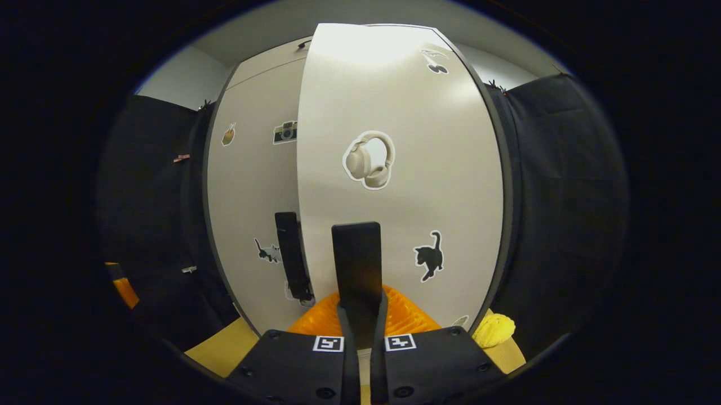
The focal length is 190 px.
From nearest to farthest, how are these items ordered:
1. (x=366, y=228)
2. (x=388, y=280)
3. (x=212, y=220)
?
1. (x=366, y=228)
2. (x=388, y=280)
3. (x=212, y=220)

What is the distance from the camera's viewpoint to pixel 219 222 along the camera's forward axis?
7.81 inches

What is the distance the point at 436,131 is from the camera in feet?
0.409

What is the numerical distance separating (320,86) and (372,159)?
8.2cm

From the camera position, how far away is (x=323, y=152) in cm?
11.5

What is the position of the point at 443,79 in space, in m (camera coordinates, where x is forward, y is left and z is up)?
(0.122, -0.080, 0.143)

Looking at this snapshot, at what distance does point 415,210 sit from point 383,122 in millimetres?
78

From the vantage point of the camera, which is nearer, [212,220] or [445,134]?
[445,134]

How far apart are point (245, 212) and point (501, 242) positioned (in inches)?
12.04

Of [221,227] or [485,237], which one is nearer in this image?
[485,237]

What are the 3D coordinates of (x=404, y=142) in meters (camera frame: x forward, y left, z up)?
(0.123, -0.032, 0.054)

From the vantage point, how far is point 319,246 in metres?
0.119

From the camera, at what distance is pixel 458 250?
0.138 metres

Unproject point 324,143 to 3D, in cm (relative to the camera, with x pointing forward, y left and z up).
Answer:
(11.5, 2.6, 5.0)

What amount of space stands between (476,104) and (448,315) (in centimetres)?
25.7

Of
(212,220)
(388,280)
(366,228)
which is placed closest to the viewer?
(366,228)

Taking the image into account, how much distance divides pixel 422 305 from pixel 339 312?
3.81 inches

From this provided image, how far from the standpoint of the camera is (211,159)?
0.188 meters

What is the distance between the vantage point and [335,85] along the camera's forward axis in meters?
0.112

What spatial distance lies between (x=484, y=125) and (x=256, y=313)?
1.411 ft

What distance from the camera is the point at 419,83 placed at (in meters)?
0.120

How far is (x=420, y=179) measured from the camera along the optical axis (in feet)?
0.416
